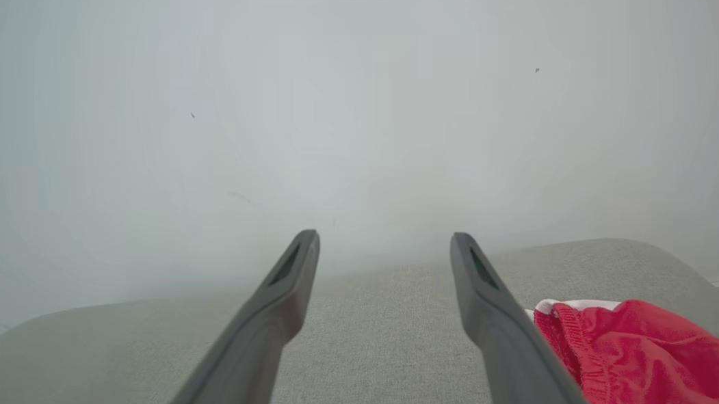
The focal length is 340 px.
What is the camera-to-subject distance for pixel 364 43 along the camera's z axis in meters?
0.501

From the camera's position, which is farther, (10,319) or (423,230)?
(10,319)

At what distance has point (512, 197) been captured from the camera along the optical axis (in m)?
0.570

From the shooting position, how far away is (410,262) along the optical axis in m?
0.661

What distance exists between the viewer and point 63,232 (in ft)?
2.529

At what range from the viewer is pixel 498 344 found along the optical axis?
0.067 metres

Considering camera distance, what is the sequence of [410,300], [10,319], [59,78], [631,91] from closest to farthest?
[410,300] < [631,91] < [59,78] < [10,319]

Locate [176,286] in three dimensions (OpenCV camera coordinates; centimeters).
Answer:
(-40.5, 18.8, 78.7)

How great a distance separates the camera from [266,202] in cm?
65.2

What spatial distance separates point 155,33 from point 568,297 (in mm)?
682

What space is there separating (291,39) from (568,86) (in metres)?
0.425

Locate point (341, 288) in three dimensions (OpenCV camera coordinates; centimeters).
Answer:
(-2.3, 11.2, 44.4)

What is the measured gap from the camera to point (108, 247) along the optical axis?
767mm

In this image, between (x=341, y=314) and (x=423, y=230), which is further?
(x=423, y=230)

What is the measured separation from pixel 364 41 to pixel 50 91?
0.570 m

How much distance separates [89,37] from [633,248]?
2.838ft

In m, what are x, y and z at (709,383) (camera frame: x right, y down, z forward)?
(0.235, 0.123, 0.203)

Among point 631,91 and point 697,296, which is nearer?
point 697,296

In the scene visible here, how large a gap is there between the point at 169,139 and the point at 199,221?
167 millimetres

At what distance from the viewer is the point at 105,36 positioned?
561 mm

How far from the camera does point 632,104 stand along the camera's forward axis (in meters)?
0.474

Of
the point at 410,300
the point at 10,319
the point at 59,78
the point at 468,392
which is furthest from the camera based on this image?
the point at 10,319

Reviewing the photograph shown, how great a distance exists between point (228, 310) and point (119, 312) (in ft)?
0.680
